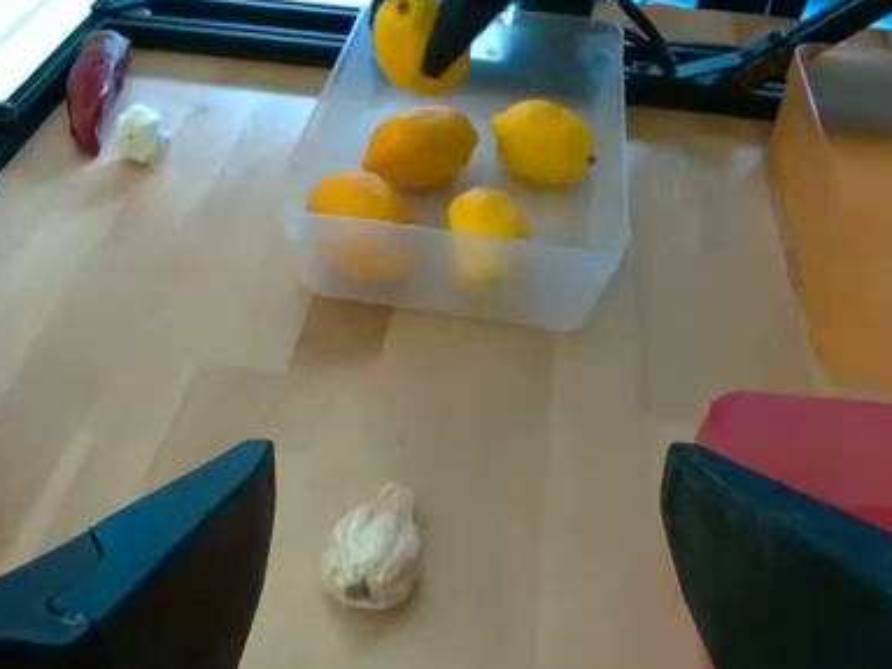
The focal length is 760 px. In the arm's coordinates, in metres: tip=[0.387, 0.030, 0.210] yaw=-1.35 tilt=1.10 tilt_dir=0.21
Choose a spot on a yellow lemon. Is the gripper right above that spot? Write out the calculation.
Yellow lemon: at (408, 10)
Going straight down, the gripper lands: below the image
Offset right in the image ~ -0.005 m
Offset up in the image ~ 0.333 m
Image right, in the arm's axes = (cos(yaw), sin(yaw)) = (cos(-1.35), sin(-1.35)) = (0.219, -0.976)
Image up, in the arm's axes = (-sin(yaw), cos(yaw)) = (0.976, 0.219)
Move = offset right * image right + offset up * image up = -0.005 * (0.219, -0.976) + 0.333 * (0.976, 0.219) = (0.324, 0.078) m
Target = tip + move = (0.387, 0.030) + (0.324, 0.078) = (0.711, 0.108) m
Distance to move = sqrt(0.324**2 + 0.078**2) = 0.333 m
Lined up (within 0.02 m)? 0.333 >= 0.02, so no
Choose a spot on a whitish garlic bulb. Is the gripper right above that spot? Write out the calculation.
Whitish garlic bulb: at (373, 555)
Going straight down, the gripper lands: below the image
Offset right in the image ~ -0.019 m
Offset up in the image ~ 0.081 m
Image right, in the arm's axes = (cos(yaw), sin(yaw)) = (cos(-1.35), sin(-1.35)) = (0.219, -0.976)
Image up, in the arm's axes = (-sin(yaw), cos(yaw)) = (0.976, 0.219)
Move = offset right * image right + offset up * image up = -0.019 * (0.219, -0.976) + 0.081 * (0.976, 0.219) = (0.075, 0.036) m
Target = tip + move = (0.387, 0.030) + (0.075, 0.036) = (0.462, 0.066) m
Distance to move = sqrt(0.075**2 + 0.036**2) = 0.083 m
Lined up (within 0.02 m)? 0.083 >= 0.02, so no
